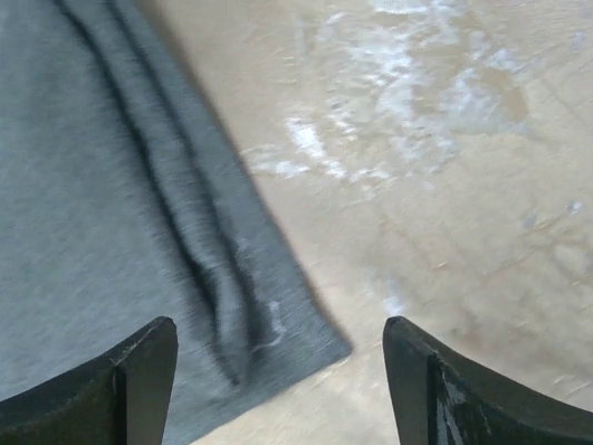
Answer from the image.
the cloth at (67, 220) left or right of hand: Left.
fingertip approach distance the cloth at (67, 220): 10.6cm.
